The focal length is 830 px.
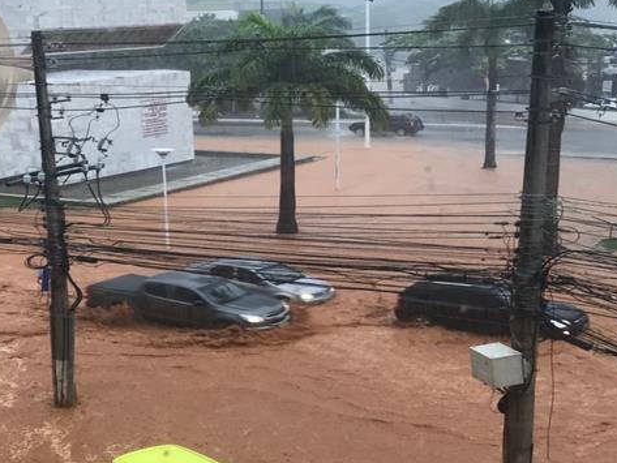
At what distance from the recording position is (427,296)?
56.7 feet

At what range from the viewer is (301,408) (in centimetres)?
1358

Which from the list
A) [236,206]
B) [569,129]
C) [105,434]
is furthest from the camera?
[569,129]

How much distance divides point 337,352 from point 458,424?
3501mm

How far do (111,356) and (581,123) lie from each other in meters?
42.7

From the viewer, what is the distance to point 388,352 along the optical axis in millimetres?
16089

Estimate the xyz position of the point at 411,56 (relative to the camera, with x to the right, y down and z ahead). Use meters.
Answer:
(7.57, -12.97, 63.01)

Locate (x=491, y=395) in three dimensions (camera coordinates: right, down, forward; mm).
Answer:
(2997, 2719, 14068)

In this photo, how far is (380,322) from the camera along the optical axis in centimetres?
1771

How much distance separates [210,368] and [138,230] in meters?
9.89

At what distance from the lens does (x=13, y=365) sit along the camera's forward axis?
50.4 ft

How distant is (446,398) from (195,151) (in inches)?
1186

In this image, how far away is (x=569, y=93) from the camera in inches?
383

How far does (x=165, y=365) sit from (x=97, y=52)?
76.4 ft

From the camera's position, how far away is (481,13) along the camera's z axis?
29.3 metres

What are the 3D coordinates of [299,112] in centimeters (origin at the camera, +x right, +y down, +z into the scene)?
(-28, -344, 2427)

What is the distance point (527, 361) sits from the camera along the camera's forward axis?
9.60 metres

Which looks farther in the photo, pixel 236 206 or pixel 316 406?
pixel 236 206

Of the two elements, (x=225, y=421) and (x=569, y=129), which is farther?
(x=569, y=129)

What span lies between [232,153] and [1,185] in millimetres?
12808

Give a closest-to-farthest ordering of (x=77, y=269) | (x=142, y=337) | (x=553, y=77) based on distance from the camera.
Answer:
(x=553, y=77) < (x=142, y=337) < (x=77, y=269)

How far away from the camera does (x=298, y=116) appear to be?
24270 millimetres

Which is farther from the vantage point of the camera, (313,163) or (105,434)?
(313,163)
